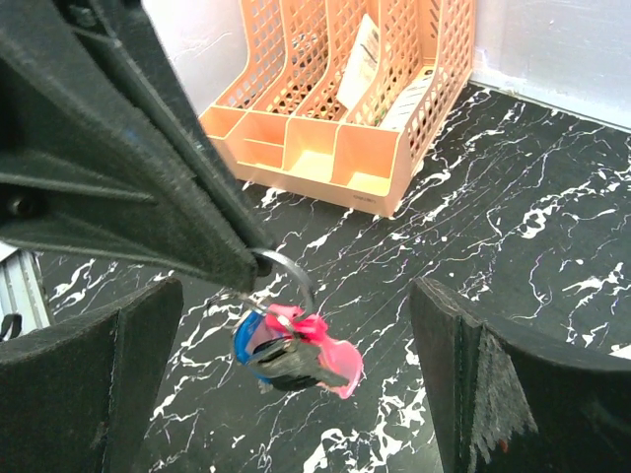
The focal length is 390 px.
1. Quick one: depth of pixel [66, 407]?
It's 76 mm away.
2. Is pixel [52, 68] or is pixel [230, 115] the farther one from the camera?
Pixel [230, 115] is further away.
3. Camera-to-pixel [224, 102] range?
Close to 618 mm.
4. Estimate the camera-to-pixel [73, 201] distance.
Looks like 114 mm.
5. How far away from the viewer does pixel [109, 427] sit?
The camera is 93 mm from pixel [109, 427].
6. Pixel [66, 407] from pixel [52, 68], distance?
Estimated: 70 mm.
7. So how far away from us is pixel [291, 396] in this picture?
The camera is 396 mm from pixel [291, 396].
